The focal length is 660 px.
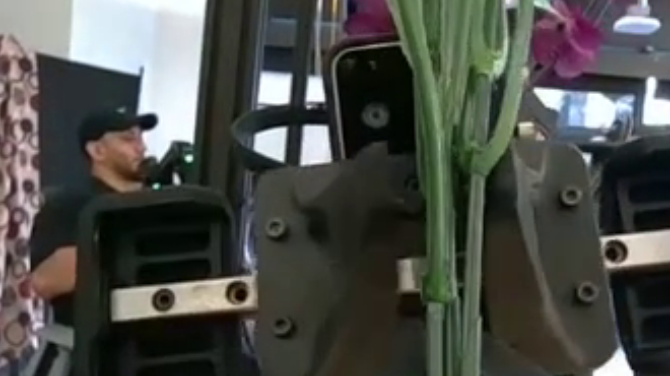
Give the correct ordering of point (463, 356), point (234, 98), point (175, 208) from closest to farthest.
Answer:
point (463, 356)
point (175, 208)
point (234, 98)

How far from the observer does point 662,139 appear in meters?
0.176

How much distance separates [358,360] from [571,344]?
1.92 inches

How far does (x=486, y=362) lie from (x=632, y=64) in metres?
4.977

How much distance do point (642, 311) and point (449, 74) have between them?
4.07 inches

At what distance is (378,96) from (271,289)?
0.081m

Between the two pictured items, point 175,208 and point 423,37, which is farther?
point 175,208

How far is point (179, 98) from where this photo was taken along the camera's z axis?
422.2cm

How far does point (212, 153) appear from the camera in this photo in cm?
47.9

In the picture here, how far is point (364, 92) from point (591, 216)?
8.7 cm

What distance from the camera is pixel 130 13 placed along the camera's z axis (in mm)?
4120

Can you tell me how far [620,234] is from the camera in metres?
0.175

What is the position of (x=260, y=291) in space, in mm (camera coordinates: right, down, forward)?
(-17, 25, 160)

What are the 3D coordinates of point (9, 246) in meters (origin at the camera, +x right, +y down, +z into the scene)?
(-1.623, 0.300, 3.416)

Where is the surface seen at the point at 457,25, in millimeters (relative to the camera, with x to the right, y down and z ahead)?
(18, -24, 97)

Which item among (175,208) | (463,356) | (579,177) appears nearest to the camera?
(463,356)

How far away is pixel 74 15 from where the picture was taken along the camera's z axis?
3.788 meters

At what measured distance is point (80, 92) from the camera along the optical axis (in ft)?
12.308

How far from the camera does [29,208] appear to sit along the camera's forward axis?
139.47 inches

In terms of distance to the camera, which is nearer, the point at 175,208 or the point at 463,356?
the point at 463,356

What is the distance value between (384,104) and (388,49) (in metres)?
0.017

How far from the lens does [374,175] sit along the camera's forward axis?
6.58 inches

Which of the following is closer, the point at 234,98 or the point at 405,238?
the point at 405,238
